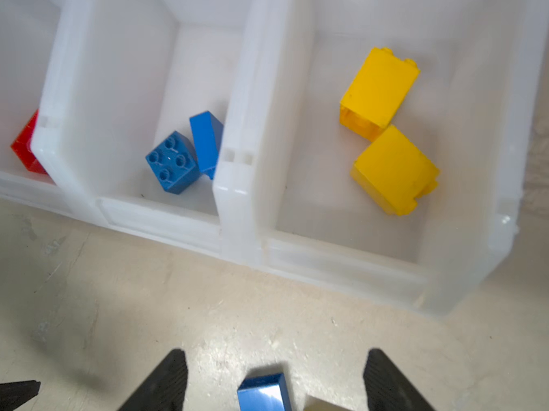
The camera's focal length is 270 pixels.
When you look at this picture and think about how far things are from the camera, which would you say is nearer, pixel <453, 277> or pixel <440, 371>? pixel <453, 277>
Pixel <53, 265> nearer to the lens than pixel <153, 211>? nope
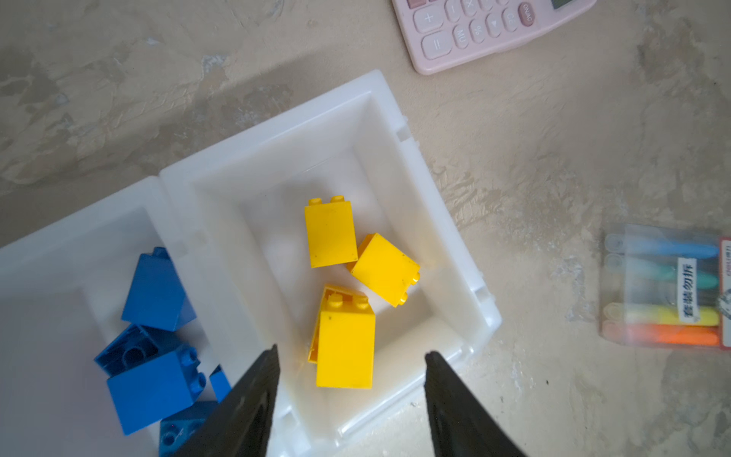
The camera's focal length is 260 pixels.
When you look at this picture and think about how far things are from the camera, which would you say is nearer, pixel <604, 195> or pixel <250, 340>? pixel <250, 340>
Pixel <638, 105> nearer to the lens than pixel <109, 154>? nope
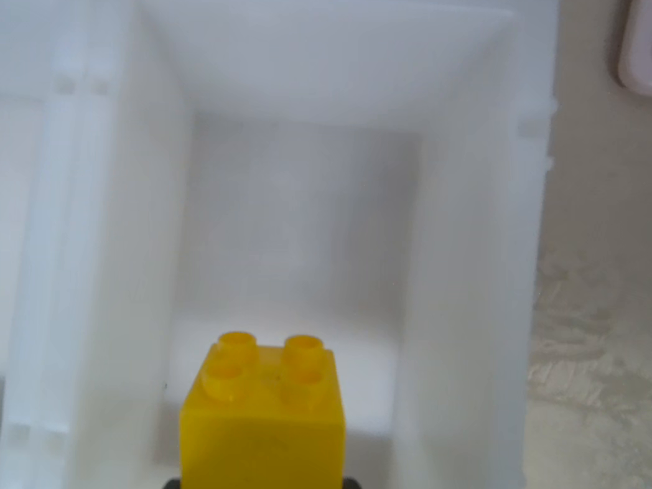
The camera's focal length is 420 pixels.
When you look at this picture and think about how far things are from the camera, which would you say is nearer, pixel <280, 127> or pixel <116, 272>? pixel <116, 272>
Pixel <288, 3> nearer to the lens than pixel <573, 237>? yep
